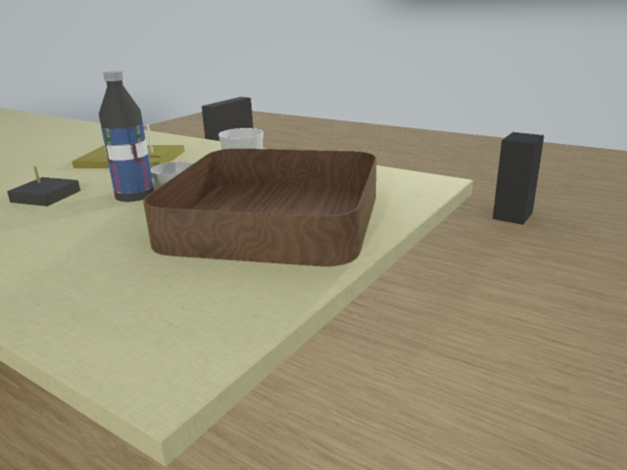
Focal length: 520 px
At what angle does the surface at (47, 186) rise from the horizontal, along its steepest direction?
~1°.
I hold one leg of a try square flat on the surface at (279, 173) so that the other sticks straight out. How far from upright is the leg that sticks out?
~90°.
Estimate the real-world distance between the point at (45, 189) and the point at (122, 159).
~6 inches.
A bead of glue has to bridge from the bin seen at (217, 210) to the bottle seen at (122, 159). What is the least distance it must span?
~4 inches.
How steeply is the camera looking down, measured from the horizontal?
~24°.
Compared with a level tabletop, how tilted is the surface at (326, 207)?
~0°.
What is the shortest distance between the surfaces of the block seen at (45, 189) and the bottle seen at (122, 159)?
~3 inches.
